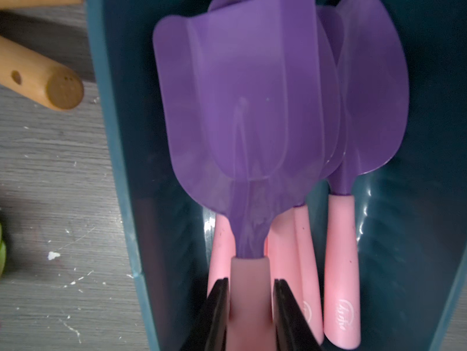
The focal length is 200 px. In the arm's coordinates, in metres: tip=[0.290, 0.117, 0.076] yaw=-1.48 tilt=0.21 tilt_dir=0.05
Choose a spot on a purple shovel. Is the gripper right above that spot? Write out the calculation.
Purple shovel: pixel (245, 106)
Where the gripper would land: (257, 289)
Error right in the picture ≈ -0.005 m
Error up in the picture ≈ 0.080 m
Picture right, in the arm's axes = (cos(yaw), sin(yaw)) = (cos(-1.48), sin(-1.48)) = (0.091, -0.996)
Picture up, in the arm's axes = (-sin(yaw), cos(yaw)) = (0.996, 0.091)
Move = error right · picture right + error up · picture up = -0.005 · (0.091, -0.996) + 0.080 · (0.996, 0.091) = (0.079, 0.012) m
Goal = tip + move = (0.290, 0.117) + (0.079, 0.012) = (0.369, 0.129) m
Length of the move = √(0.079² + 0.012²) = 0.080 m
Lined up (within 0.02 m)? 0.080 ≥ 0.02, so no
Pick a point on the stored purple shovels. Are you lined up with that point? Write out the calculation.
Stored purple shovels: pixel (370, 91)
Where the gripper would land: (257, 289)
Error right in the picture ≈ 0.067 m
Error up in the picture ≈ 0.090 m
Picture right, in the arm's axes = (cos(yaw), sin(yaw)) = (cos(-1.48), sin(-1.48)) = (0.091, -0.996)
Picture up, in the arm's axes = (-sin(yaw), cos(yaw)) = (0.996, 0.091)
Move = error right · picture right + error up · picture up = 0.067 · (0.091, -0.996) + 0.090 · (0.996, 0.091) = (0.096, -0.059) m
Goal = tip + move = (0.290, 0.117) + (0.096, -0.059) = (0.386, 0.058) m
Length of the move = √(0.096² + (-0.059)²) = 0.113 m
Lined up (within 0.02 m)? 0.113 ≥ 0.02, so no
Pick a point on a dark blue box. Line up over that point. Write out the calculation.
Dark blue box: pixel (121, 151)
Where the gripper would land: (257, 289)
Error right in the picture ≈ -0.055 m
Error up in the picture ≈ 0.062 m
Picture right, in the arm's axes = (cos(yaw), sin(yaw)) = (cos(-1.48), sin(-1.48)) = (0.091, -0.996)
Picture up, in the arm's axes = (-sin(yaw), cos(yaw)) = (0.996, 0.091)
Move = error right · picture right + error up · picture up = -0.055 · (0.091, -0.996) + 0.062 · (0.996, 0.091) = (0.057, 0.060) m
Goal = tip + move = (0.290, 0.117) + (0.057, 0.060) = (0.347, 0.177) m
Length of the move = √(0.057² + 0.060²) = 0.083 m
Lined up already (within 0.02 m)? 0.083 ≥ 0.02, so no
